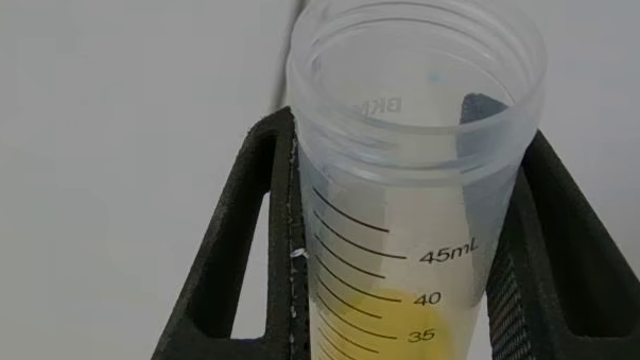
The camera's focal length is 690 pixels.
Query: Of the surface at (84, 196) and the graduated test tube at pixel (407, 233), which is a longer way from the camera? Reply in plain English.
Result: Between the surface at (84, 196) and the graduated test tube at pixel (407, 233), the one lying at greater depth is the surface at (84, 196).
Query: Who is nearer to the camera, the surface at (241, 126) or the surface at (411, 185)? Reply in plain English.
Result: Comparing how far the surface at (241, 126) and the surface at (411, 185) are from the camera, the nearer is the surface at (411, 185).
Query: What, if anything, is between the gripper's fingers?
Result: A clear plastic tube with black measuring marks is between the fingers.
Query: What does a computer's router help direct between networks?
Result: Data packets
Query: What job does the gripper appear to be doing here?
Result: It seems to be handling an uncapped plastic tube, perhaps to pick it up or move it.
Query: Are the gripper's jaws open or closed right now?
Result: The jaws are partly open, with one on each side of a clear container.
Query: How far off is the surface at (109, 356) from whoever took this picture? Reply in plain English.
Result: Seen from the camera, the surface at (109, 356) lies at a depth of 15.1 inches.
